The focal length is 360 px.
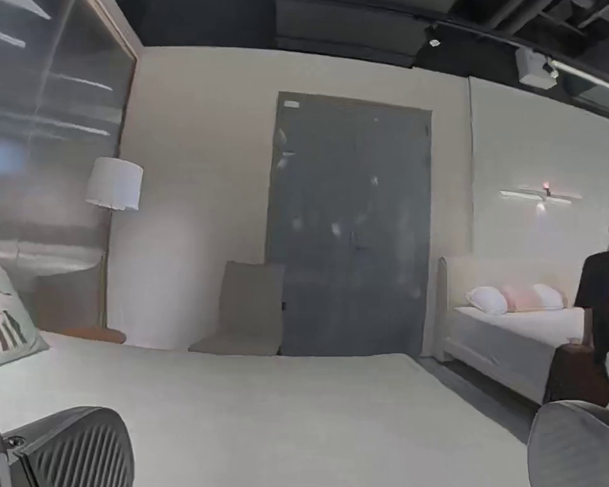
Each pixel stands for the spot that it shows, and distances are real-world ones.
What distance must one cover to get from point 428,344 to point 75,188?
3145mm

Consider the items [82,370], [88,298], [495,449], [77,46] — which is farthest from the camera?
[88,298]

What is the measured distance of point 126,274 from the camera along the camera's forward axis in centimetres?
280.2

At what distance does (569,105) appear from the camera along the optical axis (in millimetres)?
3218

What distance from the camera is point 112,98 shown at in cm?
257.5

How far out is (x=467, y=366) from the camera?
250.2 centimetres

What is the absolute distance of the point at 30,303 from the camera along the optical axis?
67.10 inches

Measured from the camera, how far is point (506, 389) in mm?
1925

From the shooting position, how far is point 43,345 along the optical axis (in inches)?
42.32

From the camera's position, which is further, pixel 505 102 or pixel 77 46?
pixel 505 102

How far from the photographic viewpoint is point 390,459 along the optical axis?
0.64 m

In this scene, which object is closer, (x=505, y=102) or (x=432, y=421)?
(x=432, y=421)

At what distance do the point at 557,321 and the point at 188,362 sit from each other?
2.34 meters

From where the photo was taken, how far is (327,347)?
9.736ft

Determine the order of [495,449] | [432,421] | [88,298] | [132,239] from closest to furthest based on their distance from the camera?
[495,449], [432,421], [88,298], [132,239]

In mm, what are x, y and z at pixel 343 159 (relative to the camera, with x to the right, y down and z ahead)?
(330, -721, 3009)

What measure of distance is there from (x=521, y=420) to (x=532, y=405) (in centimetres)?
11.8

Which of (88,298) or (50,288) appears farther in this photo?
(88,298)

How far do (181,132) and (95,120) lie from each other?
0.77 m

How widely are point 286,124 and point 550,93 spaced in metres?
3.08

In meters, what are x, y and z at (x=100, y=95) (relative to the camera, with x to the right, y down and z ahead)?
(-1.623, -1.133, 2.378)

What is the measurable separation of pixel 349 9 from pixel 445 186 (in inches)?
69.42

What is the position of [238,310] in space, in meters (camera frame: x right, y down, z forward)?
(-0.389, 0.393, 2.055)
